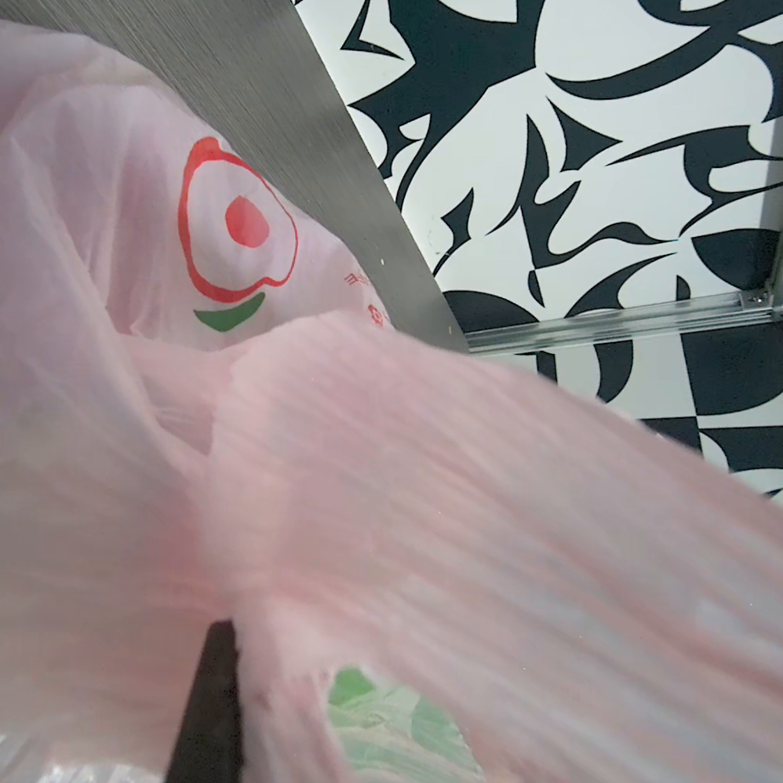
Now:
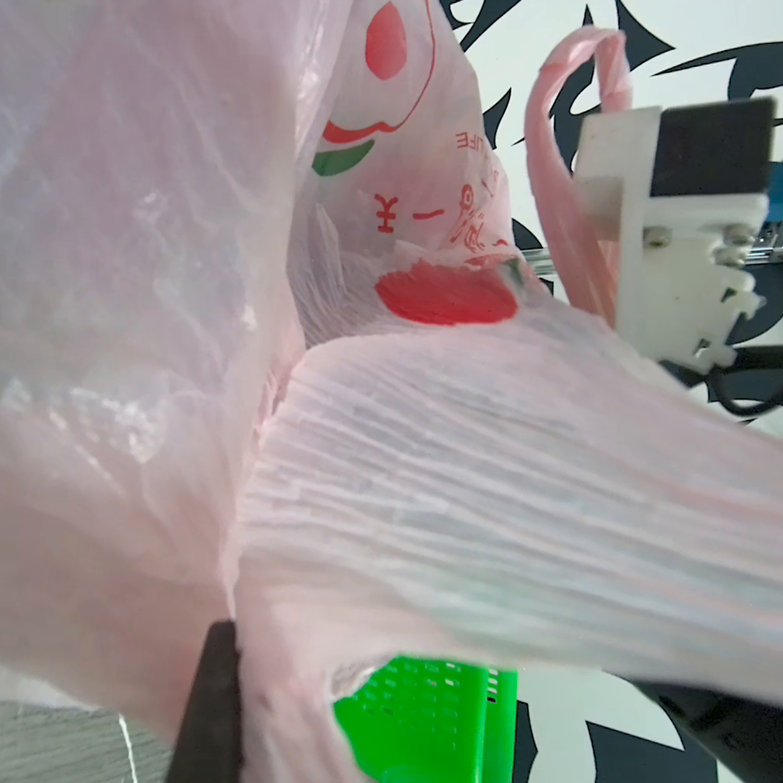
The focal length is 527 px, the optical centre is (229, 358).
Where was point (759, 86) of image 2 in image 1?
[714, 165]
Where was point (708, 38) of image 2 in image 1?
[650, 130]
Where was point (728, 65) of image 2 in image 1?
[678, 150]
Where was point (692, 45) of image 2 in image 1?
[637, 137]
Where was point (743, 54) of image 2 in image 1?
[690, 140]
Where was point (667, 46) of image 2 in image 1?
[613, 140]
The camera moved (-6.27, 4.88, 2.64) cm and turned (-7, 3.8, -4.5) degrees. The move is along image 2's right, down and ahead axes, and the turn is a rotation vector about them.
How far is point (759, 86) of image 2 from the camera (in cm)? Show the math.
Same point in image 1: (714, 165)
Lens distortion: small, but non-square pixels can throw off triangulation
Depth by eye ≈ 62.8 cm
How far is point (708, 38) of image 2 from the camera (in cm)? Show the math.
Same point in image 1: (650, 130)
Lens distortion: small, but non-square pixels can throw off triangulation
Depth by eye ≈ 59.3 cm
